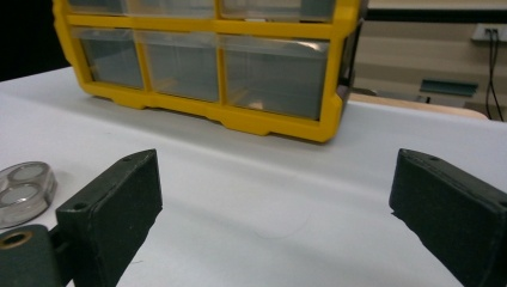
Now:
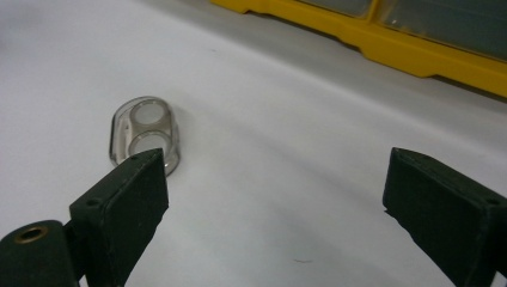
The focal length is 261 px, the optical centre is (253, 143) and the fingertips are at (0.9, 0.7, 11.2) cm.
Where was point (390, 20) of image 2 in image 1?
[238, 102]
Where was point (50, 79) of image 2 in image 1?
out of view
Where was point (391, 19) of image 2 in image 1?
[240, 102]
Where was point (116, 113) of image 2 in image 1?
out of view
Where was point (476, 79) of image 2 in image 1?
[293, 130]
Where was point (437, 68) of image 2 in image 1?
[270, 127]
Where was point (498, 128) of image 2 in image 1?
[310, 160]
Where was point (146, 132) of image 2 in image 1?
[19, 184]
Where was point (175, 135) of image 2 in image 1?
[47, 186]
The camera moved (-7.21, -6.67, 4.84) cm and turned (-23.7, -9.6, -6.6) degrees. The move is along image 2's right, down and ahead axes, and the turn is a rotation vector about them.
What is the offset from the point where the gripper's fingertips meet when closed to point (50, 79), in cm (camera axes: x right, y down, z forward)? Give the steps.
Match in image 1: out of view, so can't triangulate
Estimated depth ≈ 22.8 cm
Right of the camera ≈ -17.9 cm
Down from the camera ≈ -5.6 cm
From the fingertips = (right, down, depth) − fingertips = (-17.9, -5.6, 22.8) − (0.9, 0.7, 11.2) = (-18.8, -6.3, 11.6) cm
Would the fingertips close on that exact spot? no
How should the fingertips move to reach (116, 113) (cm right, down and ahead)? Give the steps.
Match in image 1: out of view, so can't triangulate
Estimated depth ≈ 17.9 cm
Right of the camera = (x − centre x) × depth / focal length = (116 − 253) × 17.9 / 261 = -9.4 cm
Down from the camera = (y − centre y) × depth / focal length = (113 − 143) × 17.9 / 261 = -2.1 cm
From the fingertips = (right, down, depth) − fingertips = (-9.4, -2.1, 17.9) − (0.9, 0.7, 11.2) = (-10.3, -2.8, 6.7) cm
Would the fingertips close on that exact spot? no
